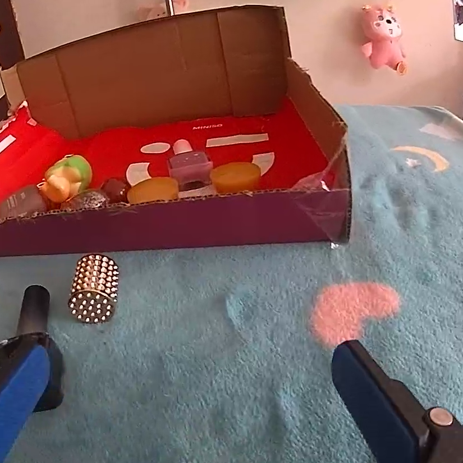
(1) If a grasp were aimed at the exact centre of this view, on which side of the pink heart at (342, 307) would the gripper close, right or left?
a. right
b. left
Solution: b
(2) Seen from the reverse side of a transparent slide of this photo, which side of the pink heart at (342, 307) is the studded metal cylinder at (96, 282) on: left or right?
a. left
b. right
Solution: b
